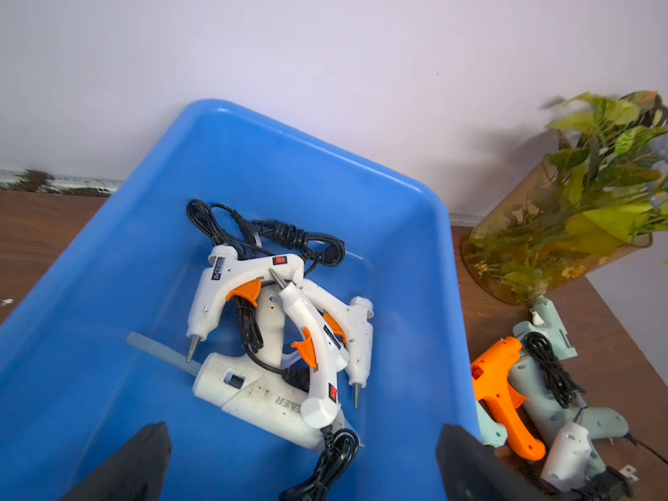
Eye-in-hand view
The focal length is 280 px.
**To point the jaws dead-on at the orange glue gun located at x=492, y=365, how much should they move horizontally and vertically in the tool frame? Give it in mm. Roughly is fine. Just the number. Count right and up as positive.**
[244, -172]

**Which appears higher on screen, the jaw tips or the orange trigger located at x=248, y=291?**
the orange trigger located at x=248, y=291

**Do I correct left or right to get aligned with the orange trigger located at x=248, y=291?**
left

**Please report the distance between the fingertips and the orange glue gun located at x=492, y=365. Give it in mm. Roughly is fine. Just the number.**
362

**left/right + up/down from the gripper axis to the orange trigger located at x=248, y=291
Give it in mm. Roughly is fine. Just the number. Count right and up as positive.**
[-50, -60]

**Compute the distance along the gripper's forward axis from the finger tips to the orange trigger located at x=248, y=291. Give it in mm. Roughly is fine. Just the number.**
183

